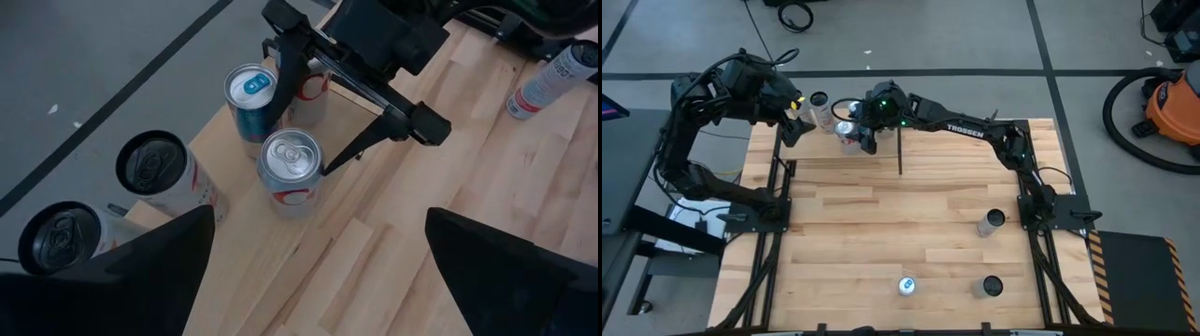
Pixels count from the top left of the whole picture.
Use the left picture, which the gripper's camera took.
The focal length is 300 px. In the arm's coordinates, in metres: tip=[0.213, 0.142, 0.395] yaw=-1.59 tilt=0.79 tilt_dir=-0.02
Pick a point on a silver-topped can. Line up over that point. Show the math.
Silver-topped can: pixel (292, 168)
Where the gripper would land: (309, 292)
Gap right in the image ≈ -0.019 m
Gap up in the image ≈ 0.087 m
Image right, in the arm's axes = (cos(yaw), sin(yaw)) = (cos(-1.59), sin(-1.59)) = (-0.019, -1.000)
Image up, in the arm's axes = (-sin(yaw), cos(yaw)) = (1.000, -0.019)
Move = gap right * image right + gap up * image up = -0.019 * (-0.019, -1.000) + 0.087 * (1.000, -0.019) = (0.087, 0.017) m
New position = tip + move = (0.213, 0.142) + (0.087, 0.017) = (0.300, 0.159) m
Length of the move = sqrt(0.087^2 + 0.017^2) = 0.089 m
Lined up before the move (within 0.02 m)? 0.089 >= 0.02, so no
